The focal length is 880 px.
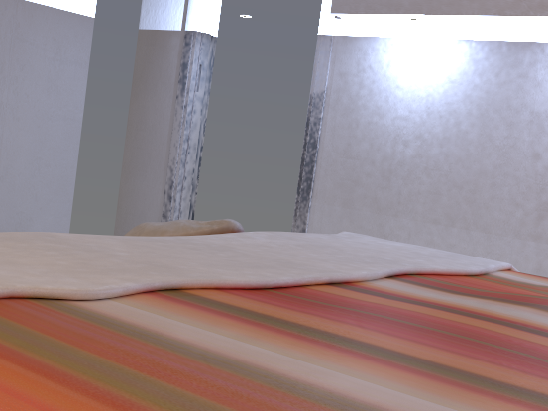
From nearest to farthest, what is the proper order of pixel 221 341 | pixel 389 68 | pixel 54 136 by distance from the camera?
pixel 221 341 < pixel 389 68 < pixel 54 136

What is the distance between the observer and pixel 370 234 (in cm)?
415

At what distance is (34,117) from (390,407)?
4156mm

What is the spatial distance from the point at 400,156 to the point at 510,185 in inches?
22.0

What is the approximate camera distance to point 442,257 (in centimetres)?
218

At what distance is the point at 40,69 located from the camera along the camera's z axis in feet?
15.4

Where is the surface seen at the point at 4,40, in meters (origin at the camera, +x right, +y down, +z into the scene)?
(-1.38, -0.85, 4.52)

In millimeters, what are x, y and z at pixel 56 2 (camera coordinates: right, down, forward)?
(-1163, -1089, 4727)

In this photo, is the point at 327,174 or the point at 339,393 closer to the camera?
the point at 339,393

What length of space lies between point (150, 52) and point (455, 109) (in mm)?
2025

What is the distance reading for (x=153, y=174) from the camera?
509 cm

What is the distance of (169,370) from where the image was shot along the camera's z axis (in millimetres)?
906

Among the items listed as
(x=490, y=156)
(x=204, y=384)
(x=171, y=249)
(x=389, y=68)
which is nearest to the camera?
(x=204, y=384)

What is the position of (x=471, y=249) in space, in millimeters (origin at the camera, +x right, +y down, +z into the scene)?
(860, 190, 3822)

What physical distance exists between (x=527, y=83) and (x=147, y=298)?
279cm

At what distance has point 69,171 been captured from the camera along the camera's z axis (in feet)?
16.3

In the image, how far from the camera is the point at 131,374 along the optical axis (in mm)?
884

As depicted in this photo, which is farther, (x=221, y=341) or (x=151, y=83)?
(x=151, y=83)

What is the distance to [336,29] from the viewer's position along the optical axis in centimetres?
431

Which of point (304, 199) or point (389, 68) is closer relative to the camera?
point (389, 68)

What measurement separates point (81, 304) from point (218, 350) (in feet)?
0.83

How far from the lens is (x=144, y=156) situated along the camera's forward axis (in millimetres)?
5140

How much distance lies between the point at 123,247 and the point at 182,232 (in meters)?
0.55
